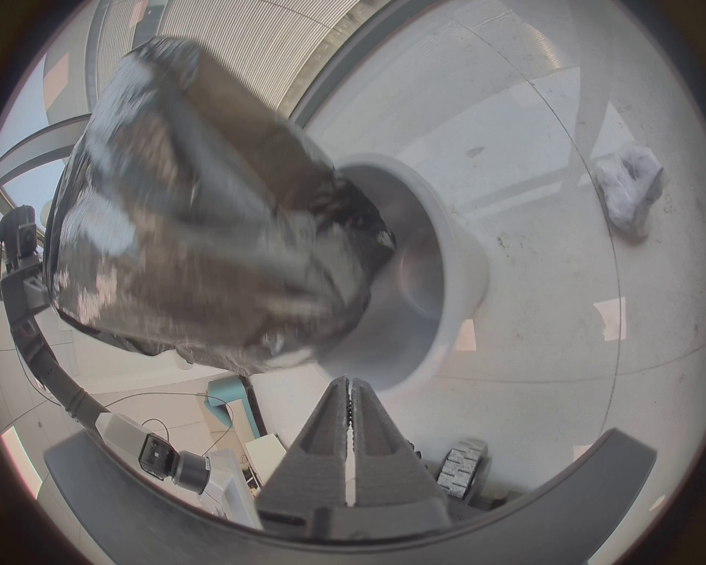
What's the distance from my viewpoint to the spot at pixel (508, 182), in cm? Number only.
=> 22.0
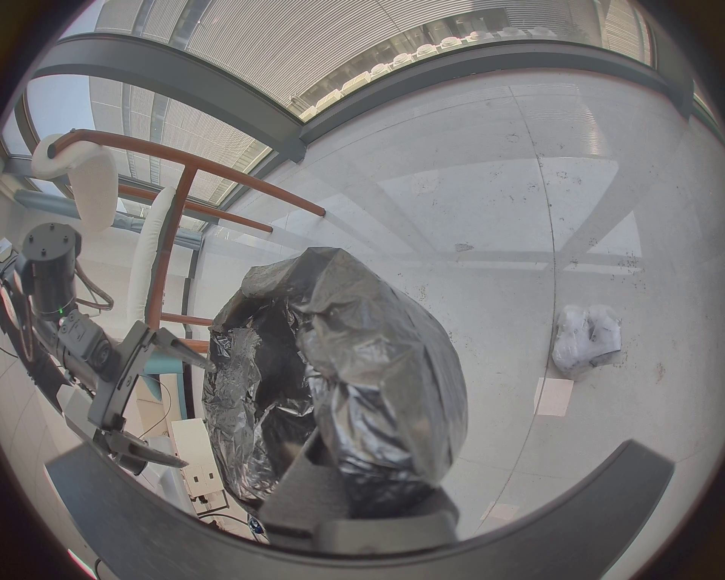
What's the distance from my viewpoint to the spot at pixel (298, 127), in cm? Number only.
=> 67.6
